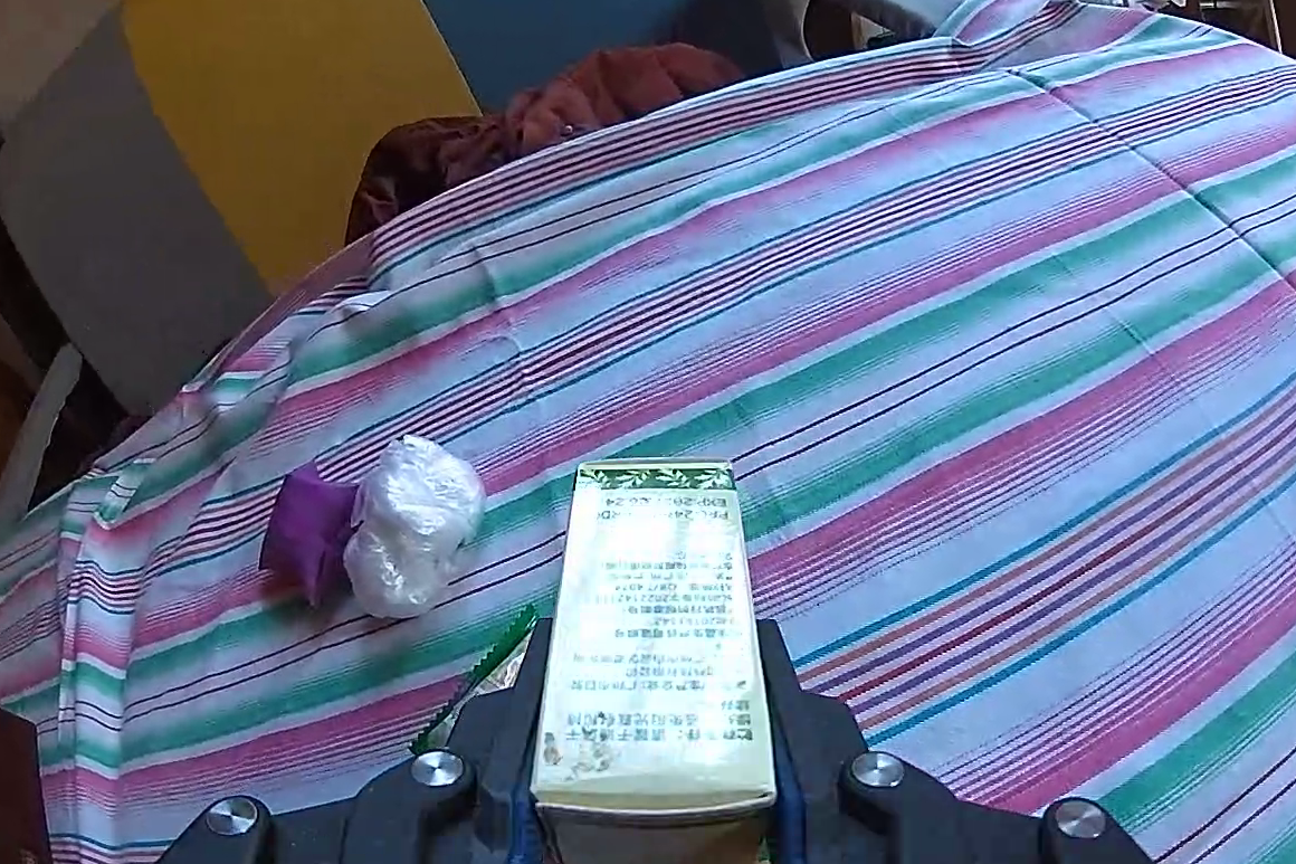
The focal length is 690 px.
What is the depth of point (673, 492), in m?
0.119
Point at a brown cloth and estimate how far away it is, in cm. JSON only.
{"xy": [430, 155], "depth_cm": 52.2}
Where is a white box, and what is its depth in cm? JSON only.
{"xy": [654, 760], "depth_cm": 8.2}
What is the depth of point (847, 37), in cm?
99.2
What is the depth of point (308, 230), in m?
0.780
